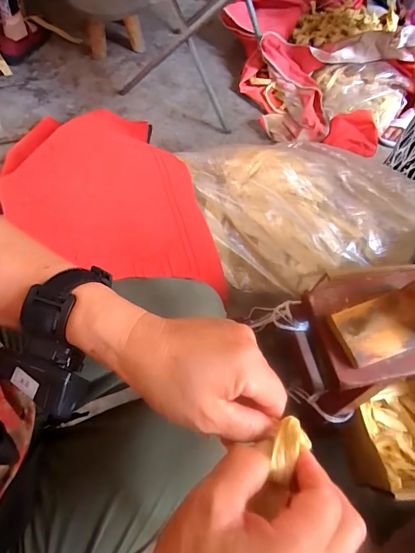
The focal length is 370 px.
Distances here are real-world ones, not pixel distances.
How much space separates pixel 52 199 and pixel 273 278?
21.27 inches

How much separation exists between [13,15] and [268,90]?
32.29 inches

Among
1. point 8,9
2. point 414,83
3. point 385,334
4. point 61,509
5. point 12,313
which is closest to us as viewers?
point 12,313

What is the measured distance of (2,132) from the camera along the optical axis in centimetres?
98.5

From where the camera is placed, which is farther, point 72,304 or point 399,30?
point 399,30

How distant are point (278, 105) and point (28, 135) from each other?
2.503 feet

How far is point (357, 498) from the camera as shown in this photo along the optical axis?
2.746 ft

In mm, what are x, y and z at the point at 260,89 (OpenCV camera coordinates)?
(165, -604, 1168)

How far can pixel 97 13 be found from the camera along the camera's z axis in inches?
40.87

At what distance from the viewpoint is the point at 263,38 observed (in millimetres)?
1143

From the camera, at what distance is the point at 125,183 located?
0.826 m

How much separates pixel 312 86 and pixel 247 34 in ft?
0.897

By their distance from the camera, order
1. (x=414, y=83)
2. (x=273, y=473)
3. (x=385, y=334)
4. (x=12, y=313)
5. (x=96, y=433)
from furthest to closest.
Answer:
(x=414, y=83), (x=385, y=334), (x=96, y=433), (x=12, y=313), (x=273, y=473)

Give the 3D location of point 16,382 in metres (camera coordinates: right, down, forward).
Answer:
(-0.137, 0.075, 0.261)

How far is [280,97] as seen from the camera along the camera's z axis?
1187 mm

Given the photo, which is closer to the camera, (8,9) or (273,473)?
(273,473)

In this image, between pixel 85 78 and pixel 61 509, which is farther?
pixel 85 78

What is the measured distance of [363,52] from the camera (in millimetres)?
1113

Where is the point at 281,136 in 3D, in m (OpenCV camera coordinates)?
(0.214, -0.422, 1.102)

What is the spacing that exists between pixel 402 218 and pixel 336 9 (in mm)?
910

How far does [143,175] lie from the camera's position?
82.4cm

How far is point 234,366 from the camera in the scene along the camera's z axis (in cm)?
23.3

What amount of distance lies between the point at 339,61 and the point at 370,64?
111 millimetres
